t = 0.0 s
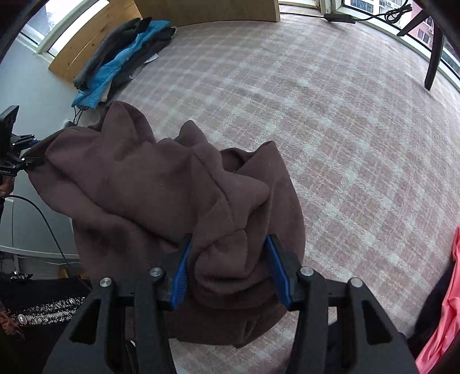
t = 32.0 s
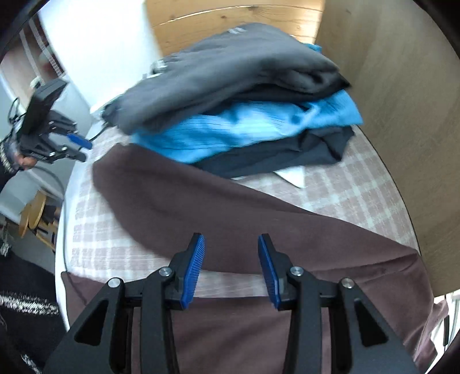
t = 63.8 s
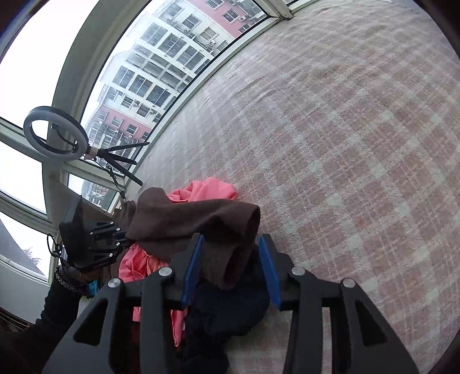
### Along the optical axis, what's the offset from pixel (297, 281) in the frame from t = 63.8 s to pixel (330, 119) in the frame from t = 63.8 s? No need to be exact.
0.08 meters

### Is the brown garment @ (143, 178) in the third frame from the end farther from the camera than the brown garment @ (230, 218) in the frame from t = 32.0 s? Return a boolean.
false

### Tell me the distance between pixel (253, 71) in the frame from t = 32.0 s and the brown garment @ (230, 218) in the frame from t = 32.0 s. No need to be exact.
0.15 meters

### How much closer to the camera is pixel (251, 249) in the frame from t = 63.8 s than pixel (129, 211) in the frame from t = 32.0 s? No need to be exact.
0.06 meters

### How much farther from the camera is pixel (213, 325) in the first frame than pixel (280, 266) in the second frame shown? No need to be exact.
0.02 meters

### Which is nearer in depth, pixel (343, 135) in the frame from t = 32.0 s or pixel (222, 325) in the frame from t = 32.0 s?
pixel (222, 325) in the frame from t = 32.0 s

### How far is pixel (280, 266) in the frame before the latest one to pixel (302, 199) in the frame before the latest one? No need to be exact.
0.14 meters

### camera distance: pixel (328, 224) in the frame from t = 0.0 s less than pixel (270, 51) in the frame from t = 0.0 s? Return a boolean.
true

